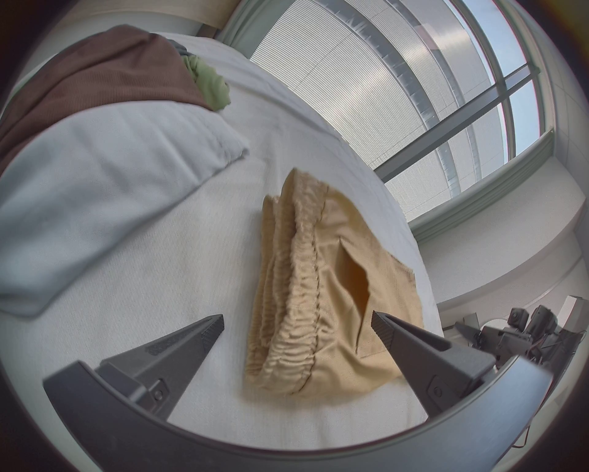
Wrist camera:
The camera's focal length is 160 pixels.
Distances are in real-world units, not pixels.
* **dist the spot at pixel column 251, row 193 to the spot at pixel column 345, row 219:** 10.7 cm.
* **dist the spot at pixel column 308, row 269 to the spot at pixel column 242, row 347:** 6.9 cm.
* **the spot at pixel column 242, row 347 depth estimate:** 8.9 cm.
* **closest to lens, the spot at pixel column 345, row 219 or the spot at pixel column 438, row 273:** The spot at pixel column 345, row 219.
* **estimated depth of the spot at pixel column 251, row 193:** 15.9 cm.
